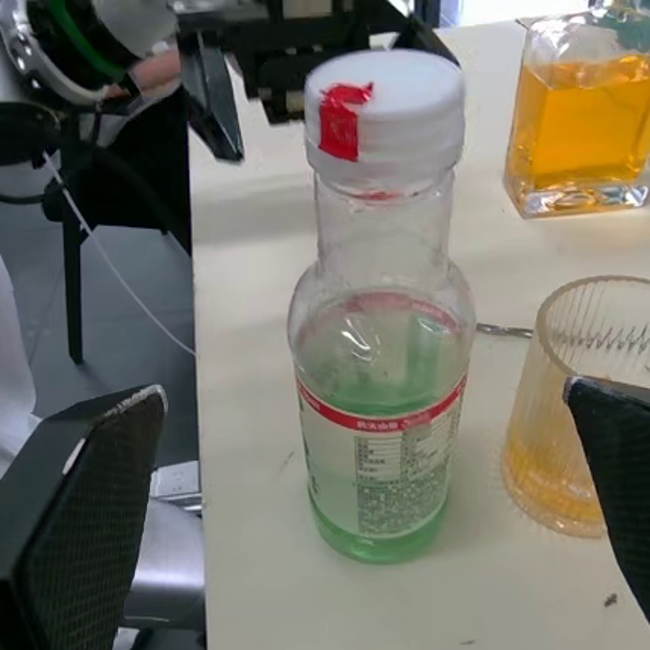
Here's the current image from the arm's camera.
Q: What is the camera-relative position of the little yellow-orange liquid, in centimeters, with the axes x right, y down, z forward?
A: (17.6, -15.2, 37.8)
